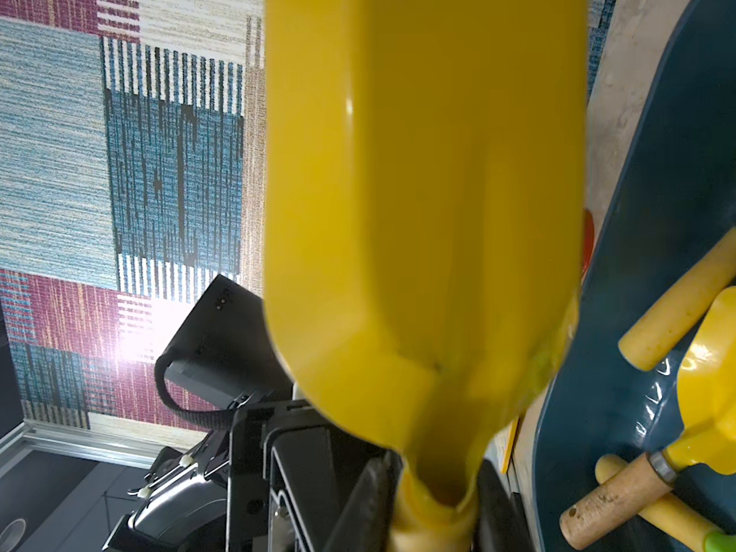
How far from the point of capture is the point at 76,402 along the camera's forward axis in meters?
0.908

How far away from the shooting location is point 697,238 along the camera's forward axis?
0.753 feet

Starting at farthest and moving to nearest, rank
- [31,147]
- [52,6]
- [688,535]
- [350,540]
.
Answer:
[31,147] > [52,6] > [688,535] > [350,540]

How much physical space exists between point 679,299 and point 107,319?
2.968 ft

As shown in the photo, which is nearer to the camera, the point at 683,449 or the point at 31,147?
the point at 683,449

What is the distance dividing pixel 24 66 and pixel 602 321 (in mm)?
868

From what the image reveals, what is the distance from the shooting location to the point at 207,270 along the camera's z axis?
0.751m

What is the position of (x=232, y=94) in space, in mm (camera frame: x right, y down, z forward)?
(-204, -265, 631)

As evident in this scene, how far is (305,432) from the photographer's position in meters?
0.165

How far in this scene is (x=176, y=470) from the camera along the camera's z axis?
37.1cm

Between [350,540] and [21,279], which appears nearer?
[350,540]

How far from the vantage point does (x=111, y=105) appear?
0.670 m

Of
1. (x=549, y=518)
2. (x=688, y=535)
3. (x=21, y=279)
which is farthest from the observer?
(x=21, y=279)

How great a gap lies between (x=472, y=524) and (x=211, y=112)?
0.691 metres

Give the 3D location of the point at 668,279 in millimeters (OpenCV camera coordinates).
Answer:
(209, 3, 245)

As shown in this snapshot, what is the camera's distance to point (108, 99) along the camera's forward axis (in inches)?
26.29

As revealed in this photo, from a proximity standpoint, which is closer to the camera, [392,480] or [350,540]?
[350,540]

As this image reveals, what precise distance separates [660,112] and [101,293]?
89.2 cm

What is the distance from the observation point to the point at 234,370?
243 mm

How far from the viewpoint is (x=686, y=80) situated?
0.625 feet

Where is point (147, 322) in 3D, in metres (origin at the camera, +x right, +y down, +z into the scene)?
(-0.402, 0.077, 0.811)

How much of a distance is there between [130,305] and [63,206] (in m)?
0.190

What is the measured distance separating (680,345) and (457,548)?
0.262 meters
